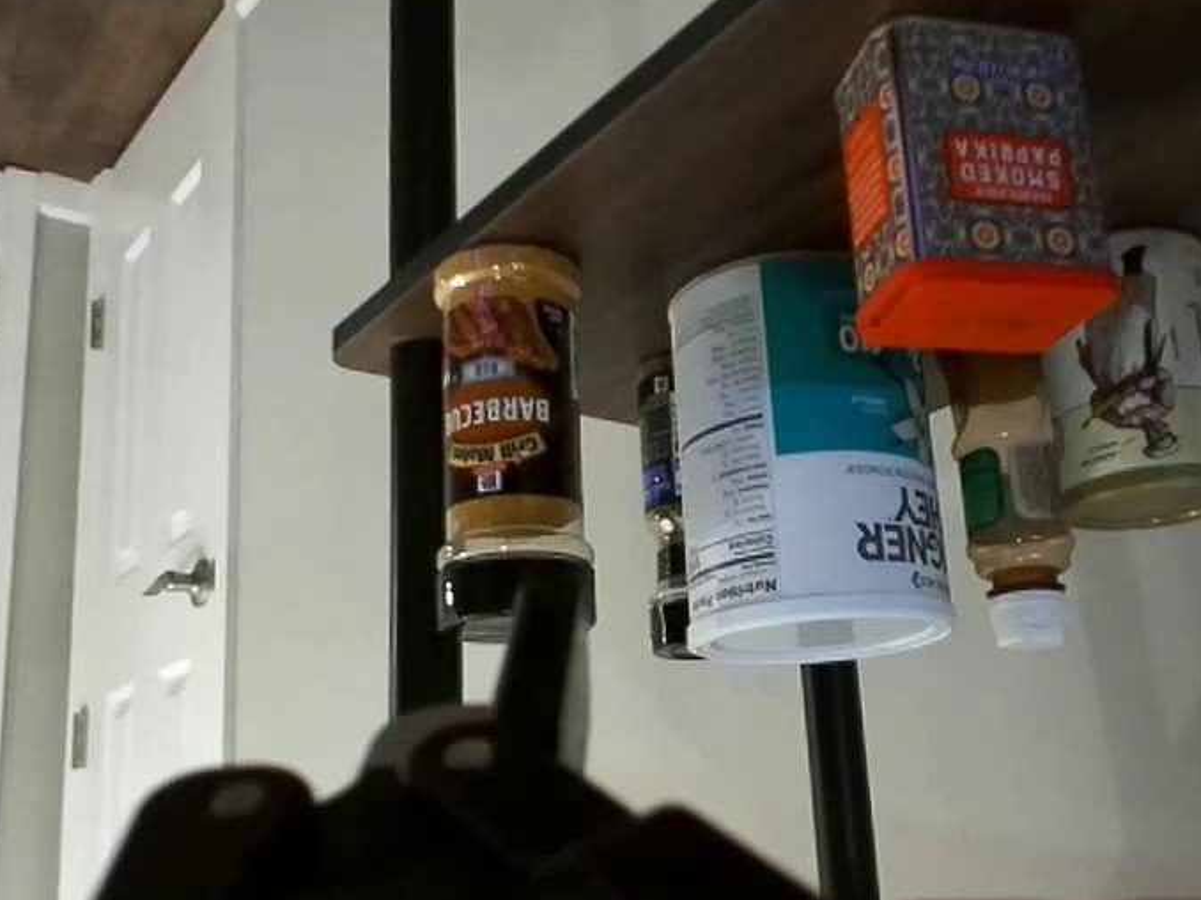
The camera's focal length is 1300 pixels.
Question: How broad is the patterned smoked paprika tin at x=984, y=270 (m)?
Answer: 0.067 m.

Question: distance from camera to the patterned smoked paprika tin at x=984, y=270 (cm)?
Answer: 34.3 cm.

